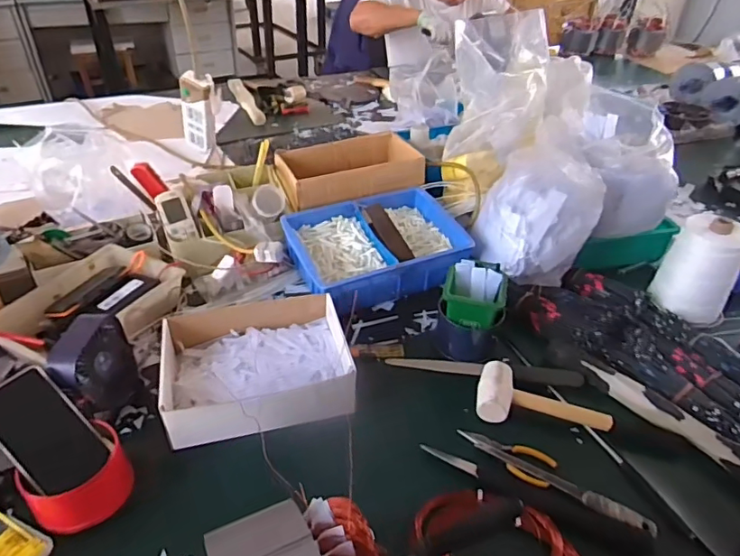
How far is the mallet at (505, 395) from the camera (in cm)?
70.9
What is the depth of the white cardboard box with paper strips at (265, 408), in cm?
71.1
